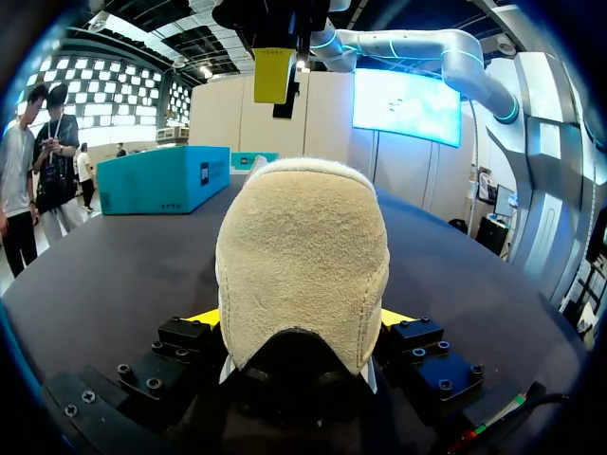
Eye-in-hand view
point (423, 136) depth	1.39m
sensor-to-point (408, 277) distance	0.21m
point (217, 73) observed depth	4.01m
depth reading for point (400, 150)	1.99m
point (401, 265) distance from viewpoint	0.24m
